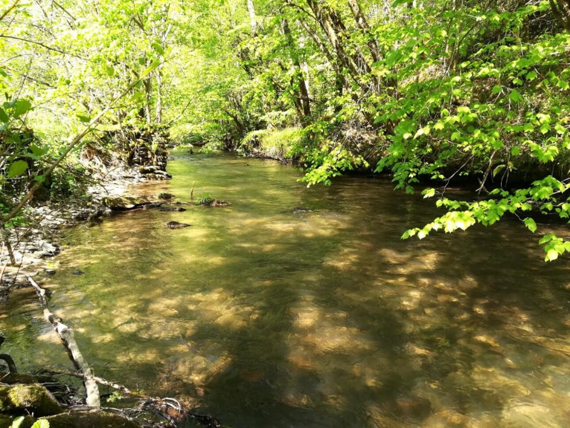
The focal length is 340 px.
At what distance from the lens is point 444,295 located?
670cm

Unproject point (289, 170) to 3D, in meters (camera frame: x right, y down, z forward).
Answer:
(0.28, -2.88, 22.89)

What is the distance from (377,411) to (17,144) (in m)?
4.35

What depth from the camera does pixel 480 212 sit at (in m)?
3.94

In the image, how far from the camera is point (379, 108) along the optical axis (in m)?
7.70

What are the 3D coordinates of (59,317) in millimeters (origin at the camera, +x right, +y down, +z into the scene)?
(-3777, 1731, 5742)

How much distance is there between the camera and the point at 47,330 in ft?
17.8

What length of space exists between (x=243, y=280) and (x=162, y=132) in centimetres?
1628

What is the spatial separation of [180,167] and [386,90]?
20414 millimetres

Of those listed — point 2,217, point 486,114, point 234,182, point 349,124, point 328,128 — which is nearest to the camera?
point 2,217

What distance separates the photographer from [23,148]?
5.54 ft

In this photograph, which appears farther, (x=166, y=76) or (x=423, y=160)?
(x=166, y=76)

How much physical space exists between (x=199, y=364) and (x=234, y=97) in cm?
3228

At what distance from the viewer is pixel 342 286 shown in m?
7.08

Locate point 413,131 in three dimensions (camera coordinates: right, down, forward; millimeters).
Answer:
(1976, -1271, 5250)

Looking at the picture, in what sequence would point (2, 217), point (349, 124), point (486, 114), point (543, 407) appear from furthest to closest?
1. point (349, 124)
2. point (486, 114)
3. point (543, 407)
4. point (2, 217)

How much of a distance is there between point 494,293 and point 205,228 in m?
7.94

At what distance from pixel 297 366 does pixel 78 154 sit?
40.5ft

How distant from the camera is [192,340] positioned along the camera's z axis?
5.33 meters

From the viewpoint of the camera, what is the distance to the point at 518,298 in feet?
21.4

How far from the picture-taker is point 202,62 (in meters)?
20.6

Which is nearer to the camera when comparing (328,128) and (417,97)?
(417,97)

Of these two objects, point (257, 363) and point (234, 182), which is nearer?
point (257, 363)
